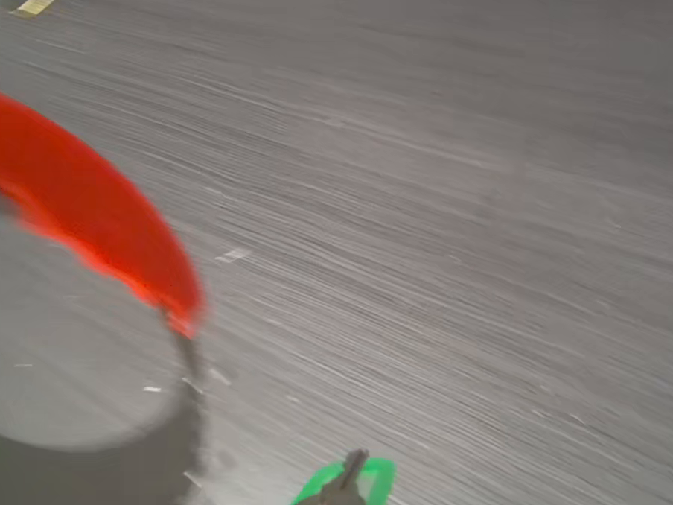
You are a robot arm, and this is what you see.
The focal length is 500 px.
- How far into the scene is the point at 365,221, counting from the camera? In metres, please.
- Approximately 0.360 m.
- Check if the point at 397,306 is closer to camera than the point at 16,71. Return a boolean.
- True
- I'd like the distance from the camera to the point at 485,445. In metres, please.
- Approximately 0.305 m.
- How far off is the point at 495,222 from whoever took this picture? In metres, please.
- Approximately 0.331 m.
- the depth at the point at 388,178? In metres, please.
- Approximately 0.361 m.
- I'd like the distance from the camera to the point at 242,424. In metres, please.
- Approximately 0.358 m.
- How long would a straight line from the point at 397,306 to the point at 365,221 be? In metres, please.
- Approximately 0.062 m.
